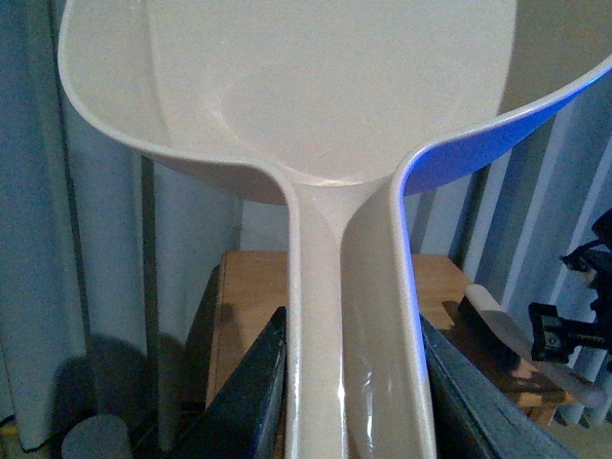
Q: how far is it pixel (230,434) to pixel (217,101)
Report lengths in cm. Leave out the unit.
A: 16.2
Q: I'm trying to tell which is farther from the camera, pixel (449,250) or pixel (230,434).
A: pixel (449,250)
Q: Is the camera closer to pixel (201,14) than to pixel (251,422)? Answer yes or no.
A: No.
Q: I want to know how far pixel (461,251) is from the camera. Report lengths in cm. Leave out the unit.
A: 84.9
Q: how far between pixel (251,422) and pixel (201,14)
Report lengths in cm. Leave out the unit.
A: 20.2
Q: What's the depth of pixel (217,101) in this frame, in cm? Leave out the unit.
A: 19.2
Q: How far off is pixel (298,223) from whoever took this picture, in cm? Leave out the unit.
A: 9.4
